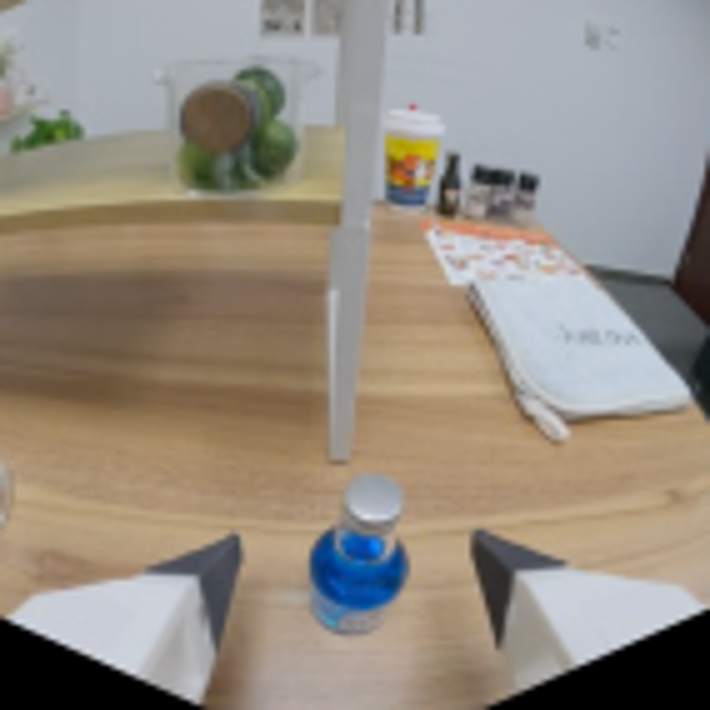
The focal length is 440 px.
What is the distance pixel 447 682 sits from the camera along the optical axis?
157mm

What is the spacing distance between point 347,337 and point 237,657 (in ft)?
0.532

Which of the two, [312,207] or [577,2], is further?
[577,2]

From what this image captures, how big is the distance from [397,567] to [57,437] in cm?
23.9

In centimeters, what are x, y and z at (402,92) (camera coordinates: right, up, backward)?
(21.7, 115.5, -167.4)

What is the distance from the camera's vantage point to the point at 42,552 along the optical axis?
0.587 ft

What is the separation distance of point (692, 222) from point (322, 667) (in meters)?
3.119

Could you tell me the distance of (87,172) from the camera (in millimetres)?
197

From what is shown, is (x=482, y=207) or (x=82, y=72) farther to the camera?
(x=82, y=72)

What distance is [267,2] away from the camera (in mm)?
1371

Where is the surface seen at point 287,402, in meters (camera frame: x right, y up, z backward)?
(-0.047, -0.033, -0.300)

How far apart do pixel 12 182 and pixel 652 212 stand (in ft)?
9.314

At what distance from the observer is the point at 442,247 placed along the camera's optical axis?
0.533m

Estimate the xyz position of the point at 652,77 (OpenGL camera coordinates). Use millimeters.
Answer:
(1633, 1468, -1551)

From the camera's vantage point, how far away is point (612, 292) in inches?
87.28

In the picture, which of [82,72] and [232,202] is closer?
[232,202]

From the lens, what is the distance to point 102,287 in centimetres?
40.1

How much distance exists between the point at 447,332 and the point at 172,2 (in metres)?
1.985

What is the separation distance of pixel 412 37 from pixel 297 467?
192.6 cm

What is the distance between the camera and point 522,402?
30.5 cm

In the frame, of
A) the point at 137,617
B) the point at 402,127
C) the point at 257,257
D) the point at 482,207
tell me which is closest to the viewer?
the point at 137,617

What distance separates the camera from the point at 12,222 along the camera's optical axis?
0.151 meters

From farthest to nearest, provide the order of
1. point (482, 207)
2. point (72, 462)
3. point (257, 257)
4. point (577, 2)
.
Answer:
1. point (577, 2)
2. point (482, 207)
3. point (257, 257)
4. point (72, 462)
